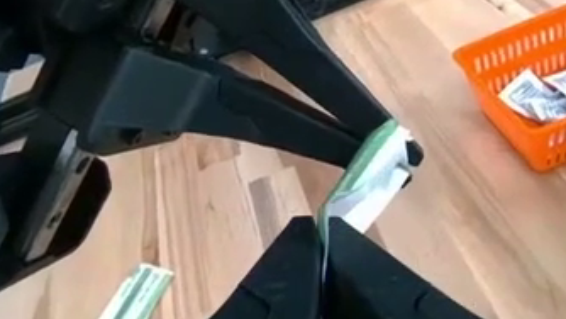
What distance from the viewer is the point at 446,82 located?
49.9 centimetres

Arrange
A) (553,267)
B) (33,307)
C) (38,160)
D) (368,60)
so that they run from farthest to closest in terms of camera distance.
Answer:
(368,60) → (33,307) → (553,267) → (38,160)

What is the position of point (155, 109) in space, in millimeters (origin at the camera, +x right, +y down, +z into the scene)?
(-31, -12, 132)

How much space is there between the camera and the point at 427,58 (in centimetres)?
53.1

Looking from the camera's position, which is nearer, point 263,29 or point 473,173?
point 263,29

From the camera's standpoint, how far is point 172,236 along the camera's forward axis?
470 mm

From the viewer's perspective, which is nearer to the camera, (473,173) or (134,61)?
(134,61)

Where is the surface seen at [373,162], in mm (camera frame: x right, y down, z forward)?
(20, 0, 121)

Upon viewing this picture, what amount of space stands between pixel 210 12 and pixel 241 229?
0.336 metres

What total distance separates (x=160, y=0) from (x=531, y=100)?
363 millimetres

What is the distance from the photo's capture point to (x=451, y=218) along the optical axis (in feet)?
1.305

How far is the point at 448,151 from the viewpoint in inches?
17.38

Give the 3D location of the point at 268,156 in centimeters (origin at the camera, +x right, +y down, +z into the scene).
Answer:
(-1.3, -0.3, 50.3)

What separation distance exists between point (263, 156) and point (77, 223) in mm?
339

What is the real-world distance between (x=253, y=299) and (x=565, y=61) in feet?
1.513

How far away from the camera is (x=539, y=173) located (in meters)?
0.401

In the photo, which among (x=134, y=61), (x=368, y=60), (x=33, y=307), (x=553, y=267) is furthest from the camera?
(x=368, y=60)

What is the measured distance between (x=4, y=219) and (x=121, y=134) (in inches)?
1.43

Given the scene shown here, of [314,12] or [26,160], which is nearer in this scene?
[26,160]

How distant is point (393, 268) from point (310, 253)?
13mm

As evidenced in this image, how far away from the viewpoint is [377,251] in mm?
88

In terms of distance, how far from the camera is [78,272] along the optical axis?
1.550 feet

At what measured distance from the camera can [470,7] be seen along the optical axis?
1.855 feet
